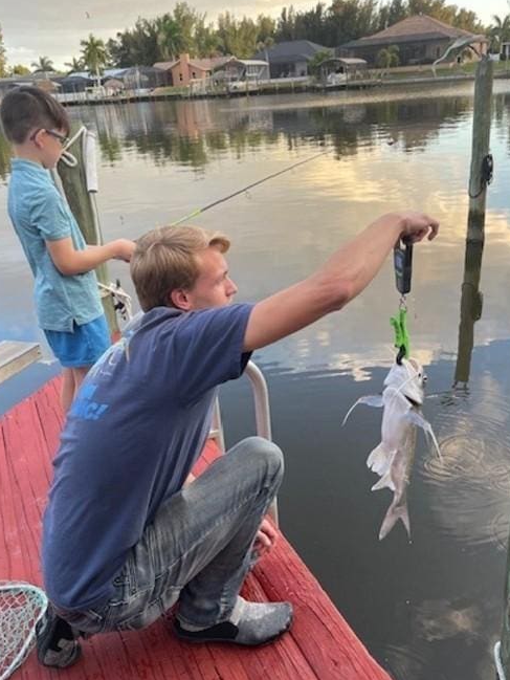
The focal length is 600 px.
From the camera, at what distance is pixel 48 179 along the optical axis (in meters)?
2.99

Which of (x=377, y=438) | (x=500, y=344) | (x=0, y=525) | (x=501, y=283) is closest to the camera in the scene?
(x=0, y=525)

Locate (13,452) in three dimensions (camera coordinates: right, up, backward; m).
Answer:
(-1.50, -0.69, -3.73)

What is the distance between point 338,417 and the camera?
18.6 ft

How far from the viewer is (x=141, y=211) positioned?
13.7m

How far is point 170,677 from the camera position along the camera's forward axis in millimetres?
2135

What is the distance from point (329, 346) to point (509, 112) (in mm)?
23663

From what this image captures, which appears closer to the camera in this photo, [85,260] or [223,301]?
[223,301]

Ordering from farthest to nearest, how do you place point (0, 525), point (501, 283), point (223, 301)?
point (501, 283)
point (0, 525)
point (223, 301)

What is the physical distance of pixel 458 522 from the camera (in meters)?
4.38

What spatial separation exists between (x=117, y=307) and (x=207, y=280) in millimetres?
3266

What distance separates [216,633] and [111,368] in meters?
1.15

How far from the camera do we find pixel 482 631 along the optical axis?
357 centimetres

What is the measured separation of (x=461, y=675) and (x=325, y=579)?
107 cm

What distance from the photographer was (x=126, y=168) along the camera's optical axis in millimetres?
20107

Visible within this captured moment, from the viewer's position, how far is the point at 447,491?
4647 millimetres

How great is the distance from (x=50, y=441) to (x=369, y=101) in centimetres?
4146

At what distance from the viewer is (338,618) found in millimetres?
2369

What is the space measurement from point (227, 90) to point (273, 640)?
226 ft

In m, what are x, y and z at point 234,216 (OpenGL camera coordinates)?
(-0.45, 2.66, -12.89)

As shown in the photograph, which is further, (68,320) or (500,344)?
(500,344)

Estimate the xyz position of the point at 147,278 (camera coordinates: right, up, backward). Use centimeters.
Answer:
(-32, 18, -179)

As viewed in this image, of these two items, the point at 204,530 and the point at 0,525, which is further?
the point at 0,525
